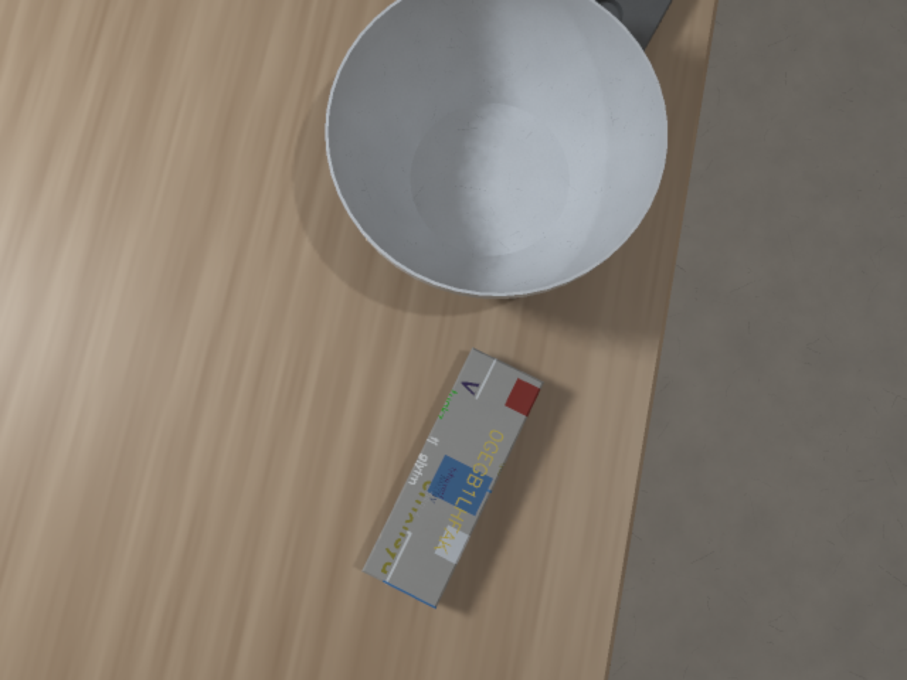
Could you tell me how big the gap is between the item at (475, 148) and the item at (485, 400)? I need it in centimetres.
2.3 cm.
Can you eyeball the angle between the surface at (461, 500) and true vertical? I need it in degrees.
90 deg.
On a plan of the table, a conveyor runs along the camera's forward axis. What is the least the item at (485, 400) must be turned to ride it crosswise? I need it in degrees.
64 deg.
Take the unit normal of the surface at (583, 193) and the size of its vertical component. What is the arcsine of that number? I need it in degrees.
45 deg.
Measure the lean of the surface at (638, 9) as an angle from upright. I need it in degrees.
90 deg.
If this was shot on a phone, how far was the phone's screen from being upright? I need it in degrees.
81 deg.
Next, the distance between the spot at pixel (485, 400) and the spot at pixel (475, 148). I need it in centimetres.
10.4 cm.
